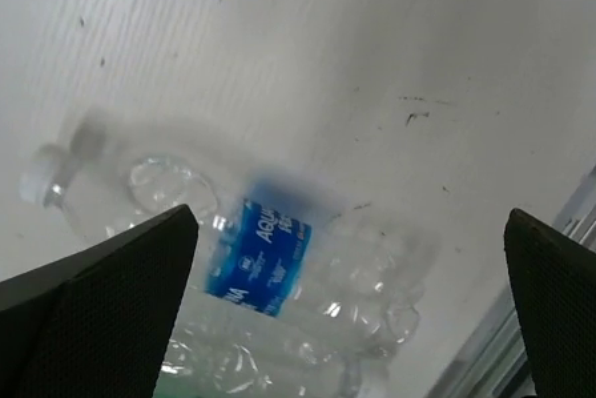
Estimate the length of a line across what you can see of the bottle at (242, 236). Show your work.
Physical size ≈ 26.8 cm
Endpoints: (43, 147), (418, 315)
Apparent size = sqrt((418 - 43)^2 + (315 - 147)^2) = 411 px
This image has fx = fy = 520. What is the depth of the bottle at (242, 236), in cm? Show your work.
Distance = focal length * physical size / apparent size = 520 * 26.8 / 411 = 33.9 cm
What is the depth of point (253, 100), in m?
0.299
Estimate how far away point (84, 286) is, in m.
0.093
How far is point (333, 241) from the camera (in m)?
0.346
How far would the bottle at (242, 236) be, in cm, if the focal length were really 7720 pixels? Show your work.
Distance = focal length * physical size / apparent size = 7720 * 26.8 / 411 = 503.4 cm
